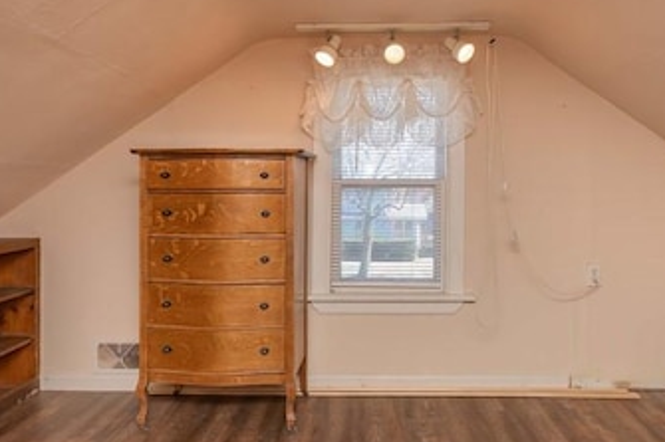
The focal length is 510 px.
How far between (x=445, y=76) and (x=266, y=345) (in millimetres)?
1803

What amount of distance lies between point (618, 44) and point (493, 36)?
2.66 feet

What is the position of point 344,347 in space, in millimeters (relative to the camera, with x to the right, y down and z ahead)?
(87, 769, 3105)

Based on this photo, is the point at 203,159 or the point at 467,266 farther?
the point at 467,266

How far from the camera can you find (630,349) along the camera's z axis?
2965mm

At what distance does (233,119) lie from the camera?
3.13m

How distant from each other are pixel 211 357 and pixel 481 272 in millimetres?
1600

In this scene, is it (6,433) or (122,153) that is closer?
(6,433)

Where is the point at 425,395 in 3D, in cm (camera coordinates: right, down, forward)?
(56, 103, 298)

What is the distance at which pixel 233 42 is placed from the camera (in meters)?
2.90

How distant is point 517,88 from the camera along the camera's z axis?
299cm

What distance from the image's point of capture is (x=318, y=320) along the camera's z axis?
10.2 feet

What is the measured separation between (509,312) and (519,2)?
1737 millimetres

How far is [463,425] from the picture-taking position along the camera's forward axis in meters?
2.60

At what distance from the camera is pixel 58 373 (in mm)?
3222

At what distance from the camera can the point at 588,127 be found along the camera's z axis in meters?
2.96

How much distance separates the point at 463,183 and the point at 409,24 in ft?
3.14

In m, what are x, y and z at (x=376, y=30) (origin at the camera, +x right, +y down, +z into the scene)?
(0.26, -1.07, 2.85)

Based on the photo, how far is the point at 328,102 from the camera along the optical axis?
3006 millimetres

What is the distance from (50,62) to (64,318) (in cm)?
177
